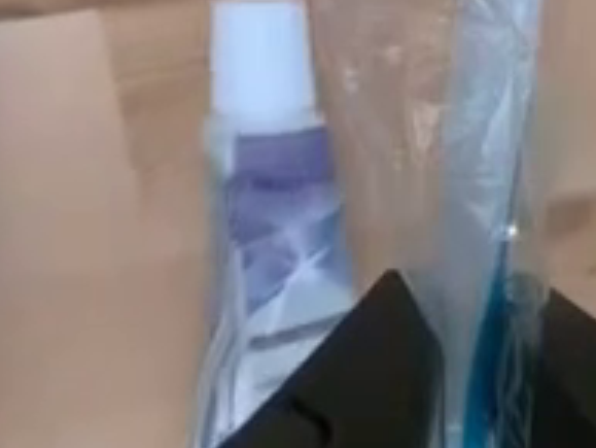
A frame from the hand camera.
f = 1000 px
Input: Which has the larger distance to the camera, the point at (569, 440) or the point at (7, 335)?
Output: The point at (7, 335), I'd say.
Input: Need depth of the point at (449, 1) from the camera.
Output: 16.8 cm from the camera.
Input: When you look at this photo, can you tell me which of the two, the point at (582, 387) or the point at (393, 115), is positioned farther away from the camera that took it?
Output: The point at (393, 115) is deeper.
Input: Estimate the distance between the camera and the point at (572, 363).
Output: Looks like 8.1 cm.
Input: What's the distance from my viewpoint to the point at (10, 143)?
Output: The camera is 18.0 cm from the point at (10, 143).
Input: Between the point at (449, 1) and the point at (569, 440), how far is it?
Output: 10.8 cm or so.
